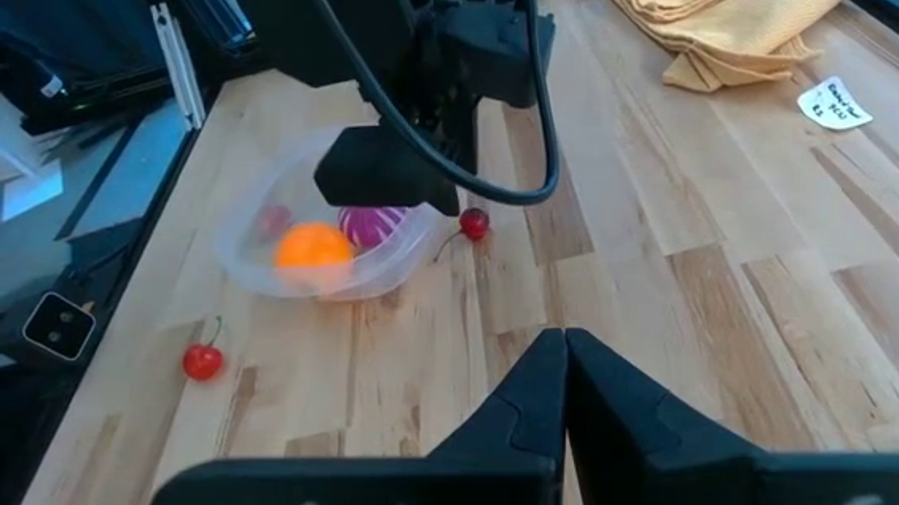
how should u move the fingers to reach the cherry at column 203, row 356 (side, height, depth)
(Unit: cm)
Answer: Left: 23.3 cm, then down: 13.4 cm, then forward: 22.0 cm.
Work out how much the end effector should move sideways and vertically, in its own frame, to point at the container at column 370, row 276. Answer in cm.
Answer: Left: 10.8 cm, then down: 7.3 cm.
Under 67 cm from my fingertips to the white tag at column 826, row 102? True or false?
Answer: True.
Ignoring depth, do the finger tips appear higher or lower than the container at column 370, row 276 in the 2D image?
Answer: Lower.
